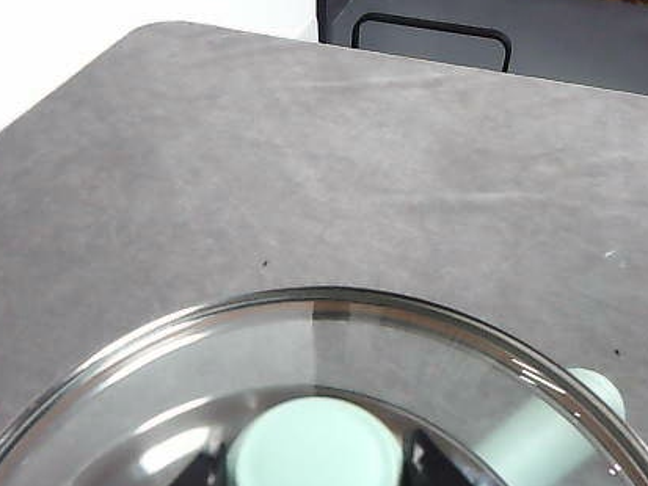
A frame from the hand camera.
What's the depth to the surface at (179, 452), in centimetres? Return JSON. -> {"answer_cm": 17}
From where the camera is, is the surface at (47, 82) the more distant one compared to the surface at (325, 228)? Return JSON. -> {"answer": true}
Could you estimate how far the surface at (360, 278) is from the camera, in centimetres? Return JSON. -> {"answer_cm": 51}
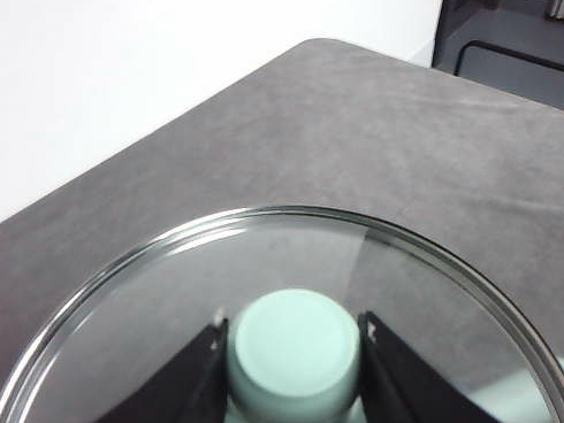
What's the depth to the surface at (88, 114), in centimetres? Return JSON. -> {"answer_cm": 57}
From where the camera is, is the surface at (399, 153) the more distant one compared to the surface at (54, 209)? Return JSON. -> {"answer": true}
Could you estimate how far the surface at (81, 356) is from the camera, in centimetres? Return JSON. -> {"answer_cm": 16}
